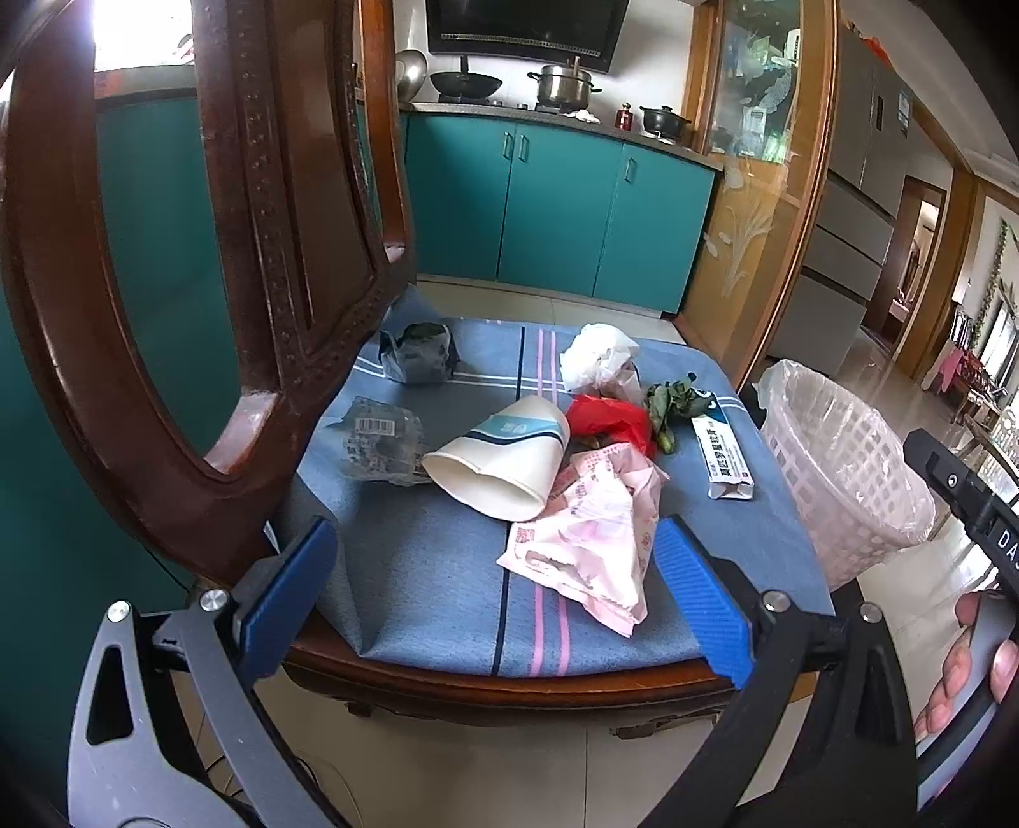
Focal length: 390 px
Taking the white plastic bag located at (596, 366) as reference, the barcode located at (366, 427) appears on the left side in the photo.
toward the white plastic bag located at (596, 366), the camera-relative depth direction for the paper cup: farther
